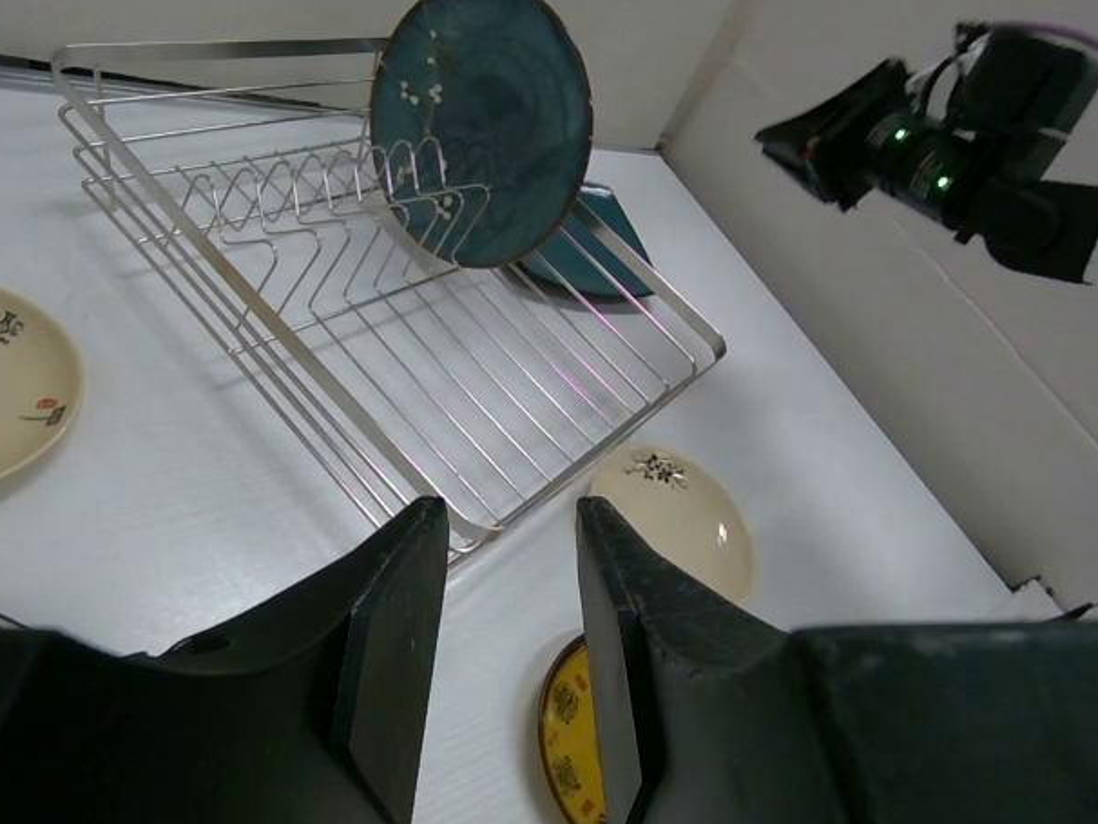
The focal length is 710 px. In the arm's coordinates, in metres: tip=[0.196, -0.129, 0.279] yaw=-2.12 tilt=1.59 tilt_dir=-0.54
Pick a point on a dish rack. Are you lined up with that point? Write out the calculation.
Dish rack: pixel (428, 375)
Going straight down, the gripper lands at: (282, 801)
Gap right in the image ≈ 0.043 m
Gap up in the image ≈ 0.305 m
Image right, in the arm's axes = (cos(yaw), sin(yaw)) = (cos(-2.12), sin(-2.12)) = (-0.522, -0.853)
Image up, in the arm's axes = (-sin(yaw), cos(yaw)) = (0.853, -0.522)
Move = gap right × image right + gap up × image up = 0.043 × (-0.522, -0.853) + 0.305 × (0.853, -0.522) = (0.238, -0.196) m
Goal = tip + move = (0.196, -0.129) + (0.238, -0.196) = (0.434, -0.325) m
Length of the move = √(0.238² + (-0.196)²) = 0.308 m
Lined up (within 0.02 m)? 0.308 ≥ 0.02, so no
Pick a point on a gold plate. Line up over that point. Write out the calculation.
Gold plate: pixel (569, 750)
Going straight down, the gripper lands at: (282, 801)
Gap right in the image ≈ 0.155 m
Gap up in the image ≈ 0.041 m
Image right, in the arm's axes = (cos(yaw), sin(yaw)) = (cos(-2.12), sin(-2.12)) = (-0.522, -0.853)
Image up, in the arm's axes = (-sin(yaw), cos(yaw)) = (0.853, -0.522)
Move = gap right × image right + gap up × image up = 0.155 × (-0.522, -0.853) + 0.041 × (0.853, -0.522) = (-0.046, -0.154) m
Goal = tip + move = (0.196, -0.129) + (-0.046, -0.154) = (0.150, -0.283) m
Length of the move = √((-0.046)² + (-0.154)²) = 0.161 m
Lined up to begin with (within 0.02 m)? 0.161 ≥ 0.02, so no
